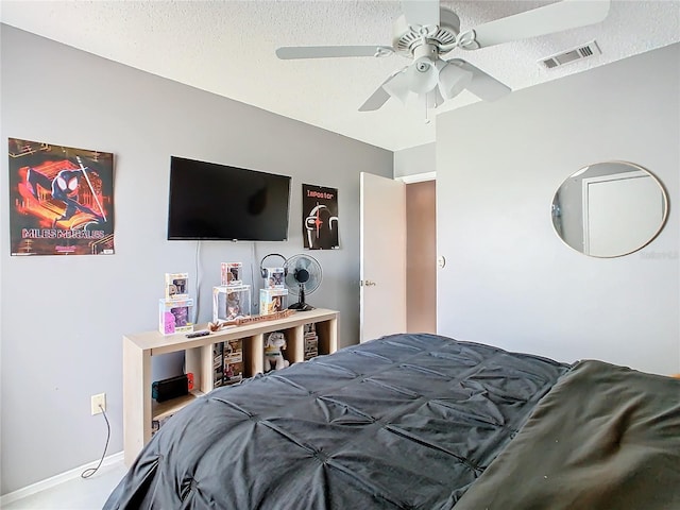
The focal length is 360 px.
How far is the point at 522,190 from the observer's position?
2.73 metres

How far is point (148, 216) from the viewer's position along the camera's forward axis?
2.35 m

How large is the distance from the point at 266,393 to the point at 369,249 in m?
2.46

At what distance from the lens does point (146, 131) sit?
2340 millimetres

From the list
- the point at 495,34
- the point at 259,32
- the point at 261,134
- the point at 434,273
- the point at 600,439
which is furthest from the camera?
the point at 434,273

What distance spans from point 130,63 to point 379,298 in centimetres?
279

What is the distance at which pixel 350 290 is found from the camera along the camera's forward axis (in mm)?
3758

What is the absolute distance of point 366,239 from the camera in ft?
11.7

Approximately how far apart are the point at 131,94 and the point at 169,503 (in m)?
2.30

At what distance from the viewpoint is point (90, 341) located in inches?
83.7

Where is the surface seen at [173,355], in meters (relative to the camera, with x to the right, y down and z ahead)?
(-1.12, 0.68, 2.43)

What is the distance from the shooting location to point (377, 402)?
120cm

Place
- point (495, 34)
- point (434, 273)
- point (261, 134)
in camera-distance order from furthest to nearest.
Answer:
1. point (434, 273)
2. point (261, 134)
3. point (495, 34)

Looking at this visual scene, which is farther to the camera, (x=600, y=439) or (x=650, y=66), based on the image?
(x=650, y=66)

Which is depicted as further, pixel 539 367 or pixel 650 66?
pixel 650 66

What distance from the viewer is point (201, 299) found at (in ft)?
8.55

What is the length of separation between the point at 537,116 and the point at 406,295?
2.37 meters

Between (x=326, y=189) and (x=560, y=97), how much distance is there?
2004 mm

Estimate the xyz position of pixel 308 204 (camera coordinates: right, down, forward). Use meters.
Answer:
(-0.29, -0.47, 3.35)

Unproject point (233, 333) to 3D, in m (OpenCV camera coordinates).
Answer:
(-0.68, 0.50, 2.28)

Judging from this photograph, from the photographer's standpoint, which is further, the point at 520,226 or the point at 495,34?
the point at 520,226

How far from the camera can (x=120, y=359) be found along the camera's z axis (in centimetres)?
222

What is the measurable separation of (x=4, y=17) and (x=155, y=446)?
7.26 feet
